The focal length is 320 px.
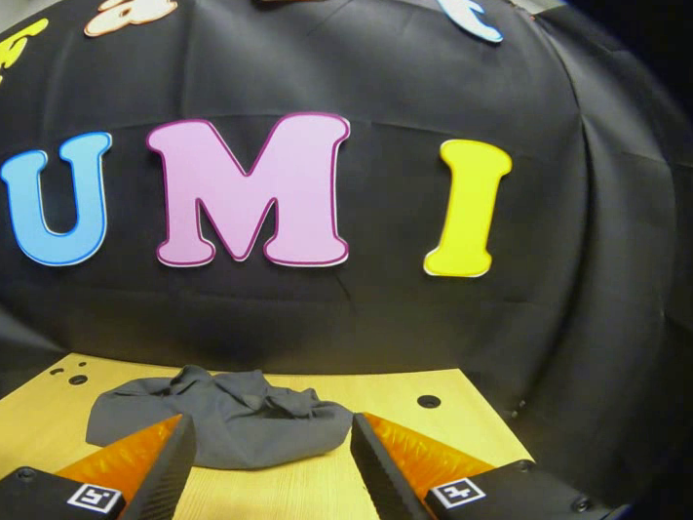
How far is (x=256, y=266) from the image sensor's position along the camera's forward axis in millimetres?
566

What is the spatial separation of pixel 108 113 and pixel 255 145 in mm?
304

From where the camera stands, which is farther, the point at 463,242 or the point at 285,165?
the point at 463,242

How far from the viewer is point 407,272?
0.617 m

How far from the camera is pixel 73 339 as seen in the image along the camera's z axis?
0.554 m

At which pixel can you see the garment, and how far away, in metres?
(223, 424), 0.471 metres

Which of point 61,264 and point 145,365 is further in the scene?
point 145,365

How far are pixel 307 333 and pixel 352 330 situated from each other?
3.81 inches

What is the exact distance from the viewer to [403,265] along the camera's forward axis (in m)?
0.610

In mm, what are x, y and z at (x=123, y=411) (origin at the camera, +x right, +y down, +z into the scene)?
(-449, 363, 457)

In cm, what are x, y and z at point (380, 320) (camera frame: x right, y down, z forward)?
(7.6, 14.3, 65.4)

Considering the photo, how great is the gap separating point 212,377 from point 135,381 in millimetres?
195

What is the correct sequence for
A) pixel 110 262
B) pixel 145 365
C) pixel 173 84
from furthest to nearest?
pixel 145 365 → pixel 110 262 → pixel 173 84

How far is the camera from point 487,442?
0.478m

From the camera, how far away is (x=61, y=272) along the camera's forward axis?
0.485 metres

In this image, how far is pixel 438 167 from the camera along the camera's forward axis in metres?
0.558

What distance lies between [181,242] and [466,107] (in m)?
0.639

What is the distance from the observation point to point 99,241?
47.5cm
